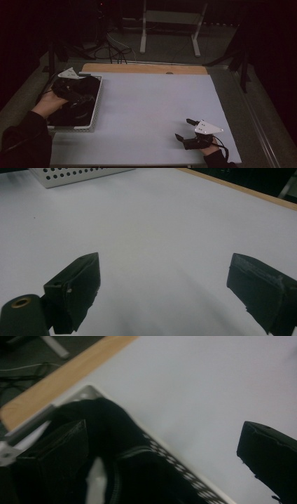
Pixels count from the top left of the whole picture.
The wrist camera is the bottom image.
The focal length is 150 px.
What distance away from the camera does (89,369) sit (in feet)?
1.26

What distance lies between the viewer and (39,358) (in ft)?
4.18

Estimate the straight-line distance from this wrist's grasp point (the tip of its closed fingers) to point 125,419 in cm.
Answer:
10.1

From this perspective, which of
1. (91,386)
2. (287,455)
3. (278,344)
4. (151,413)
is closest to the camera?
(287,455)

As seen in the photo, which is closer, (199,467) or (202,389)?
(199,467)

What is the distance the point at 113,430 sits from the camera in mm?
202

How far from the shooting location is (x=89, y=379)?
0.35m

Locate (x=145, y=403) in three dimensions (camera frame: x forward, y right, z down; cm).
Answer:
(31.6, -0.7, -3.4)

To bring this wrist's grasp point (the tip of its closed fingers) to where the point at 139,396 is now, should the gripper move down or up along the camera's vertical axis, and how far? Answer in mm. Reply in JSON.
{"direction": "up", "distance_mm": 58}

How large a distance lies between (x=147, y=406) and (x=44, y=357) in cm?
139.3

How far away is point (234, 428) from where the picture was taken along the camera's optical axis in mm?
281

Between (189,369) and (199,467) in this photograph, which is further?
(189,369)

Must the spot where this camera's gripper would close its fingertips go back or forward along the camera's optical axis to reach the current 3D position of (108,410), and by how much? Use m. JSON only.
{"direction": "forward", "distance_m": 0.099}

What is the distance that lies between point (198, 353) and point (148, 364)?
12.7 centimetres

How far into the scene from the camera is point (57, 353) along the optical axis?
128.2 cm

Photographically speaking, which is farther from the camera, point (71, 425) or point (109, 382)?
point (109, 382)

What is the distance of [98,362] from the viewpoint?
15.29 inches

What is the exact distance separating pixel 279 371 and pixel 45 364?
1504mm

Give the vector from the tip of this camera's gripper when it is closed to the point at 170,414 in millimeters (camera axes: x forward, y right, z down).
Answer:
(189, 34, -20)

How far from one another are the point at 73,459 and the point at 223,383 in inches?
13.15

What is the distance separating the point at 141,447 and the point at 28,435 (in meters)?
0.17

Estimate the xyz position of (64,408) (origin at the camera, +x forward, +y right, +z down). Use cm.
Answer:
(22.0, -12.2, -1.7)

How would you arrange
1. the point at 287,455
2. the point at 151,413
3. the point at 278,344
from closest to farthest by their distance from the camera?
the point at 287,455, the point at 151,413, the point at 278,344

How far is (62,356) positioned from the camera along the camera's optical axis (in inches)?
49.49

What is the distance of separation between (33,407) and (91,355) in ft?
0.63

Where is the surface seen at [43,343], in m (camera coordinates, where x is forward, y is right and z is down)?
(1.348, -0.937, -0.688)

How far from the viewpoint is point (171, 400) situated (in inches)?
12.39
